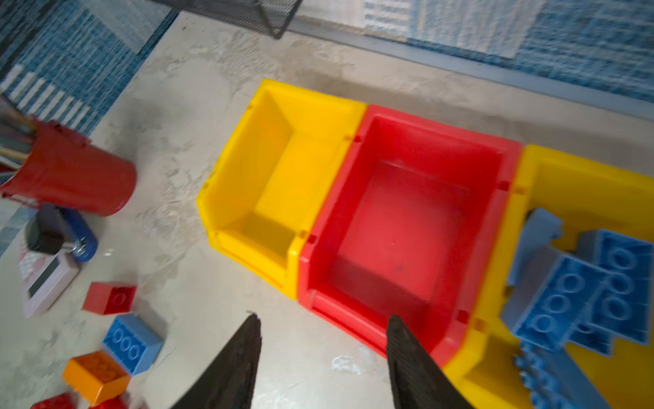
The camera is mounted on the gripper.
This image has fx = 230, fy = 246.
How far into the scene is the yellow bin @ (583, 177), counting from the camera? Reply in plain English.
The range from the camera to the yellow bin @ (583, 177) is 155 millimeters.
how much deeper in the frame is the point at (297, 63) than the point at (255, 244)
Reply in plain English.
The depth of the point at (297, 63) exceeds that of the point at (255, 244) by 107 millimeters.
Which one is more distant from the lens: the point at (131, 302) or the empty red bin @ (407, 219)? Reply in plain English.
Comparing the point at (131, 302) with the empty red bin @ (407, 219), the object at greater depth is the point at (131, 302).
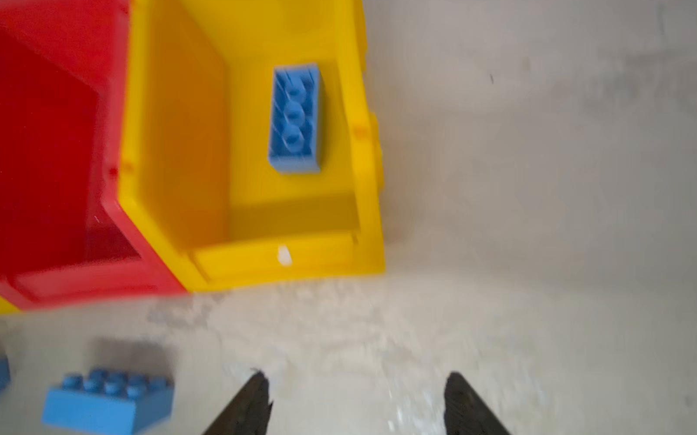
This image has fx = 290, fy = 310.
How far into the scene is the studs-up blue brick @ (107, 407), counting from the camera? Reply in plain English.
The range from the camera to the studs-up blue brick @ (107, 407) is 178 millimeters.
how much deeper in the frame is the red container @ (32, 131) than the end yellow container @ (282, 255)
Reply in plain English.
The depth of the red container @ (32, 131) exceeds that of the end yellow container @ (282, 255) by 47 millimeters.
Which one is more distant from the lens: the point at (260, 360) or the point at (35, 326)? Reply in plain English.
Comparing the point at (260, 360) with the point at (35, 326), the object at greater depth is the point at (35, 326).
